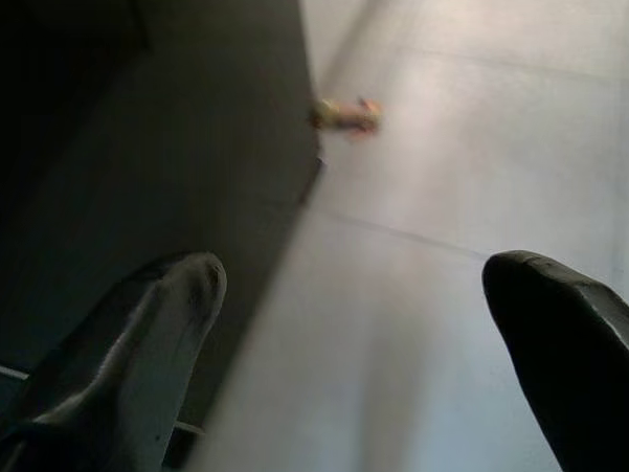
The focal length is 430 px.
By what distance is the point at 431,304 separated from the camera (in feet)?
2.632

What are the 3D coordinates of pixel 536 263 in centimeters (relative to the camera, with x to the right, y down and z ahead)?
(4.6, 0.6, 8.6)

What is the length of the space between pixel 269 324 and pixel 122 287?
0.777m

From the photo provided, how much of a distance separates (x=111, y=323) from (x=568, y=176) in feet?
3.351

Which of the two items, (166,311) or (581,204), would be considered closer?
(166,311)

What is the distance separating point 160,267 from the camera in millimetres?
84

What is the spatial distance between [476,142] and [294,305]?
1.851ft

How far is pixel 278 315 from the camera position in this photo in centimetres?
83.4

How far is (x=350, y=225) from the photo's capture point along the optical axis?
903 mm

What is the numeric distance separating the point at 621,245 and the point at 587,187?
0.139 metres

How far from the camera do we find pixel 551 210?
860 millimetres

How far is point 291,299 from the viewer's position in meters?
0.844

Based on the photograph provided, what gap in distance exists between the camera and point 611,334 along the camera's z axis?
0.065 metres

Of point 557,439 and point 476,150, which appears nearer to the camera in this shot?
point 557,439

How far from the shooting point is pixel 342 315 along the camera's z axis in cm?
81.7

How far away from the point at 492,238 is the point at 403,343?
286 millimetres

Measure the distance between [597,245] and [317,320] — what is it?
1.879 ft

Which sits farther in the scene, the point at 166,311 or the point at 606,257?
the point at 606,257

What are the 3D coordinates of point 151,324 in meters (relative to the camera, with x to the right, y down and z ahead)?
(-0.027, 0.015, 0.070)

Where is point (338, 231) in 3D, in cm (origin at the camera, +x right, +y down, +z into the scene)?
(5.1, -0.9, 89.9)

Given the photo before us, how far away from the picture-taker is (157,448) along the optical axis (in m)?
0.074
